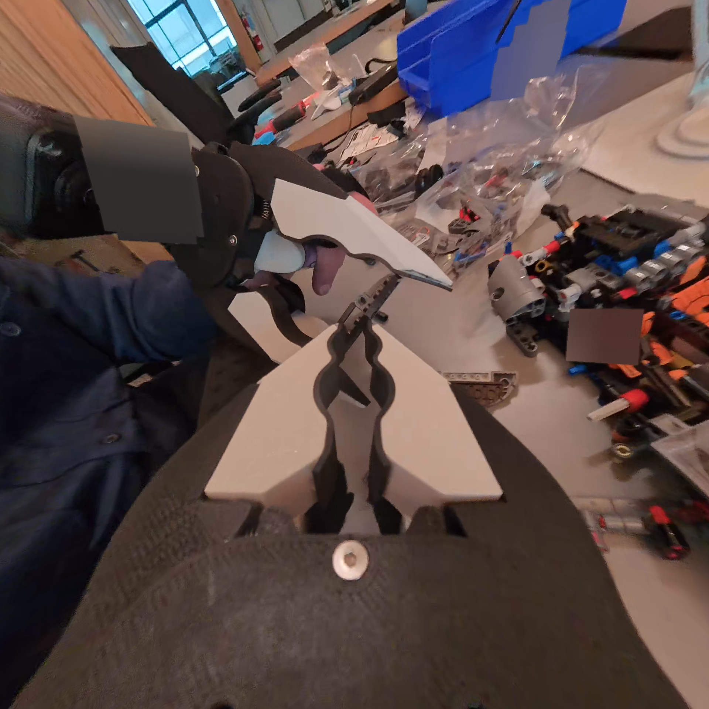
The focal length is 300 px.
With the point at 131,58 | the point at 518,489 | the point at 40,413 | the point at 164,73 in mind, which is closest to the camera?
the point at 518,489

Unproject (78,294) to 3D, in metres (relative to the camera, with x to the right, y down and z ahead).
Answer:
(-0.313, -0.068, 0.337)

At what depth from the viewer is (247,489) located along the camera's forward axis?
6.4 cm

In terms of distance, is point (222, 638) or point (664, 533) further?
point (664, 533)

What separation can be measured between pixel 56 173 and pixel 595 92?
0.534 metres

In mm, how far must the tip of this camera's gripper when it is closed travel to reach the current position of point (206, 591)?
121

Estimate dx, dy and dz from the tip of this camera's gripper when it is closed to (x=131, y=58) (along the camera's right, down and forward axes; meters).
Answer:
(-0.742, -0.971, 0.837)

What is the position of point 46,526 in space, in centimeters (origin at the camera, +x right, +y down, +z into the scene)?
(-23.4, 13.0, 22.6)

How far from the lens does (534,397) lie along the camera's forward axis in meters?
0.186

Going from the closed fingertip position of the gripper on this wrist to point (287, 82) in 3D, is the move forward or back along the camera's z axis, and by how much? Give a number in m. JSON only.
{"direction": "forward", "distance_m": 1.305}

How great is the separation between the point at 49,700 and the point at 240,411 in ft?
0.177

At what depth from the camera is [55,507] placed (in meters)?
0.236

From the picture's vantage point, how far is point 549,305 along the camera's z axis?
18.8 cm

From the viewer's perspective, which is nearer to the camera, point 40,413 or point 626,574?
point 626,574

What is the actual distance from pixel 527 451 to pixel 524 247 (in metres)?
0.248

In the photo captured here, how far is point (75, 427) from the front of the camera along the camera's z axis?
290 mm

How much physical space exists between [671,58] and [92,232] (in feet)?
2.002

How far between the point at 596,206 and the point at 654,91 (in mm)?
188

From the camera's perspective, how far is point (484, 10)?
394 millimetres

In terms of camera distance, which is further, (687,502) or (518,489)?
(687,502)

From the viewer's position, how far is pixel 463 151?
13.46 inches

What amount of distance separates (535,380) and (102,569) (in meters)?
0.215

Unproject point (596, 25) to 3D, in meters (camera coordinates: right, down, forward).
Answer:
(0.347, -0.473, 0.427)

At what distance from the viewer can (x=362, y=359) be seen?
262 millimetres

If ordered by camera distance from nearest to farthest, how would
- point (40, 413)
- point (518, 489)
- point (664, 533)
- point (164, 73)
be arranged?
point (518, 489), point (664, 533), point (40, 413), point (164, 73)

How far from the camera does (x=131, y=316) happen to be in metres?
0.360

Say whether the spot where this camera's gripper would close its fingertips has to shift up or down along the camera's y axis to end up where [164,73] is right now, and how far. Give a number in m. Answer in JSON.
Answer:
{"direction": "up", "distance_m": 1.081}
